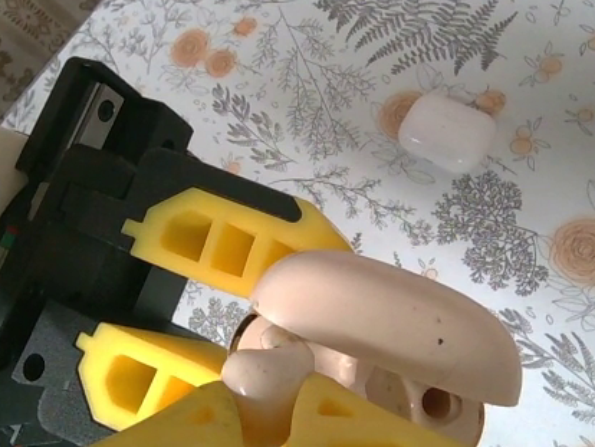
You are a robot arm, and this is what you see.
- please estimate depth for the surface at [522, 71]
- approximately 39.0cm
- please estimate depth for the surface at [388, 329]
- approximately 10.0cm
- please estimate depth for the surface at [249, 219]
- approximately 12.4cm
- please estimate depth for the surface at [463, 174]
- approximately 38.4cm
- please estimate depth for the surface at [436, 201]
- approximately 38.5cm
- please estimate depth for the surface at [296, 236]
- approximately 12.3cm
